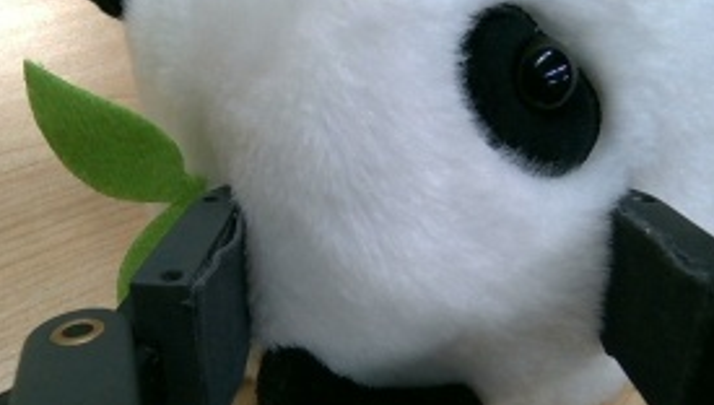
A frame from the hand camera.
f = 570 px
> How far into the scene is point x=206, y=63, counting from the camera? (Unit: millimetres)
87
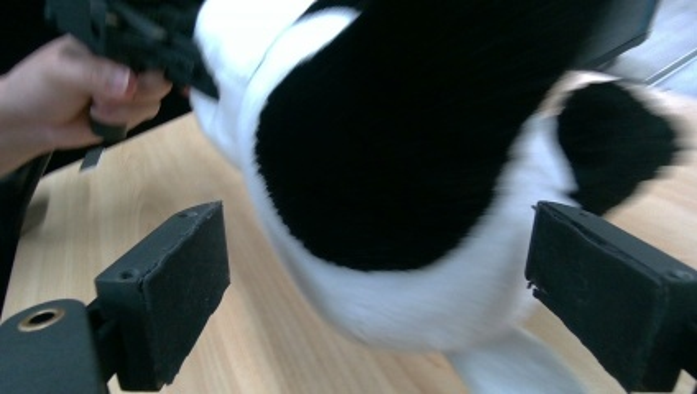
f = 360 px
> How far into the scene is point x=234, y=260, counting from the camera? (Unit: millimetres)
285
